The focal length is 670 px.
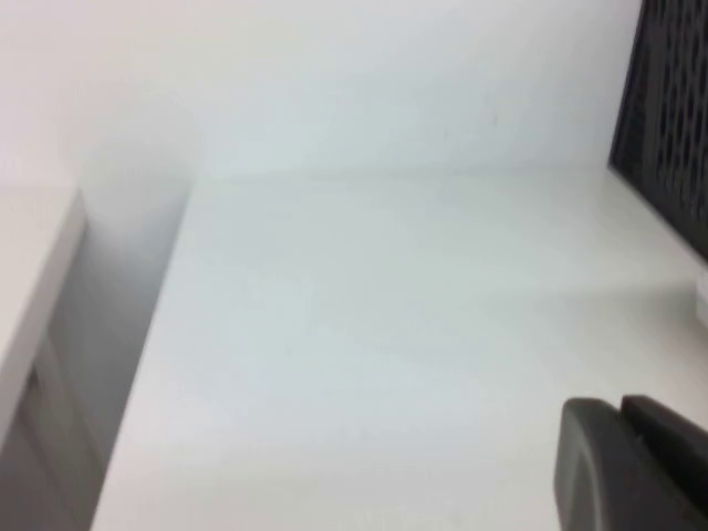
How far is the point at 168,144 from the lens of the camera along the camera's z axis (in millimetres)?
574

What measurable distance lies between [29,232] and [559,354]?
1.334 ft

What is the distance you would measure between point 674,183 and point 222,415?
37.3cm

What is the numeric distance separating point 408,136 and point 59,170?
0.30 metres

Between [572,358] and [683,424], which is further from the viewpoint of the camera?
[572,358]

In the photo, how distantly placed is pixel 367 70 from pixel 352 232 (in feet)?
0.46

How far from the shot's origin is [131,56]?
0.53 metres

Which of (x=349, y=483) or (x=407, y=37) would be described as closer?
(x=349, y=483)

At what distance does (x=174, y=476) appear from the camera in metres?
0.32

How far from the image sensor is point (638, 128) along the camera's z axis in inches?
21.60

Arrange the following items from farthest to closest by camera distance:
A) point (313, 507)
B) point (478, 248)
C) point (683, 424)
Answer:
point (478, 248)
point (313, 507)
point (683, 424)

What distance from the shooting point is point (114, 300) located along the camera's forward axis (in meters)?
0.66

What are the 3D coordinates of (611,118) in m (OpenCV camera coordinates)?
(0.231, -0.138, 0.597)

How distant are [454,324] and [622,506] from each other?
346 mm

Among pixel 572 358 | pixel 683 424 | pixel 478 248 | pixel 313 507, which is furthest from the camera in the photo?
pixel 478 248

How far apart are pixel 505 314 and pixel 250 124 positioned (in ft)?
0.91

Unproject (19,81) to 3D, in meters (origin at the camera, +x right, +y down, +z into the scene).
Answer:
(-0.262, -0.153, 0.533)

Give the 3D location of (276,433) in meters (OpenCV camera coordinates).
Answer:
(-0.038, 0.082, 0.346)

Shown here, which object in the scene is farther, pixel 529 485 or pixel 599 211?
pixel 599 211

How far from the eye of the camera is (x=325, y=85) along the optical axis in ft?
1.83

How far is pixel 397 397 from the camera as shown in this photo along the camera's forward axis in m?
0.37

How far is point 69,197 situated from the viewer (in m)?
0.58

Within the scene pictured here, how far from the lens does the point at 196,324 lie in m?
0.42
